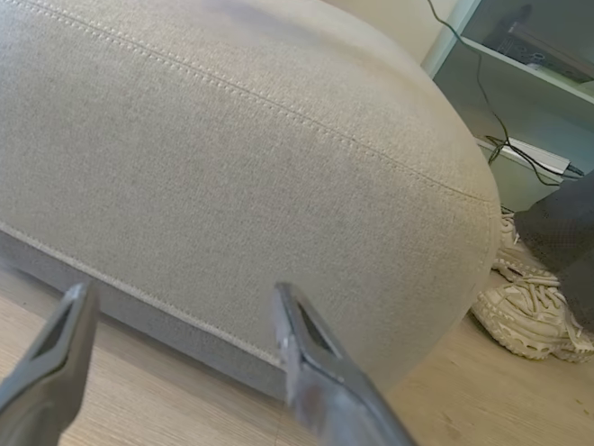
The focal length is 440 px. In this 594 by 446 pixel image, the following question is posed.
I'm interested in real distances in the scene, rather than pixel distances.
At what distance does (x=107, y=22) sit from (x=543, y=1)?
1.678 m

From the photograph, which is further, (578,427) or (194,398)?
(578,427)

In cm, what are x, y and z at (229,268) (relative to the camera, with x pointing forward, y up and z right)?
(39.9, -4.1, -6.1)

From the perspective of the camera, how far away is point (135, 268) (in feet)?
1.351

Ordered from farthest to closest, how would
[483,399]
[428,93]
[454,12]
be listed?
[454,12] → [483,399] → [428,93]

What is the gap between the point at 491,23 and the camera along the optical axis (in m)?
1.666

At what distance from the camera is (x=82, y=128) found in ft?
1.175

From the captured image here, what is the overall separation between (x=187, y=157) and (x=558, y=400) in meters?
0.847

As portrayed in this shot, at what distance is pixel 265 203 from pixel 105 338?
0.967ft

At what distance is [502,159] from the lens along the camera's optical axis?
5.720ft

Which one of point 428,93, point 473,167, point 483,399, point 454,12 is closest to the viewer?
point 473,167

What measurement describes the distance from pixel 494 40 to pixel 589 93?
1.250 ft

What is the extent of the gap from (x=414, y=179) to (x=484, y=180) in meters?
0.076

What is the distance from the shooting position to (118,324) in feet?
1.753

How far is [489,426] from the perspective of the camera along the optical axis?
722 mm

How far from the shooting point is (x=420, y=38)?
1.680m

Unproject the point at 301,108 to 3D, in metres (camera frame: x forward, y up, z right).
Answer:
(0.366, 0.091, 0.002)

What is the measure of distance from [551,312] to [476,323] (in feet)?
0.425

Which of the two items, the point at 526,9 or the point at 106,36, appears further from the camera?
the point at 526,9

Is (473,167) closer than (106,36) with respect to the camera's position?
No

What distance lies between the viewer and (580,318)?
3.047 ft

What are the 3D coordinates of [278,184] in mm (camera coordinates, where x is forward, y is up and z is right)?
(367, 32, -16)

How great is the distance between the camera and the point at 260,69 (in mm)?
372
